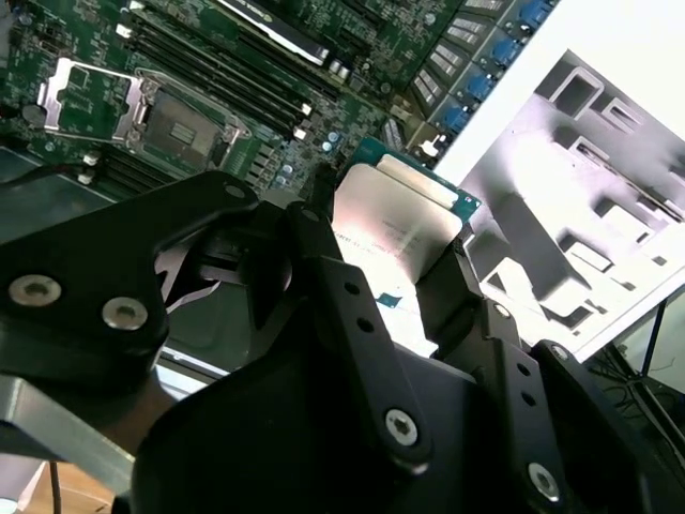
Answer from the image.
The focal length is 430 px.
[INFO] farther item, pixel (184, 224) vs the cpu at pixel (401, 220): The cpu at pixel (401, 220).
[INFO] pixel (546, 131) camera distance: 0.368 m.
[INFO] the cpu at pixel (401, 220) → pixel (184, 224) length: 0.079 m.
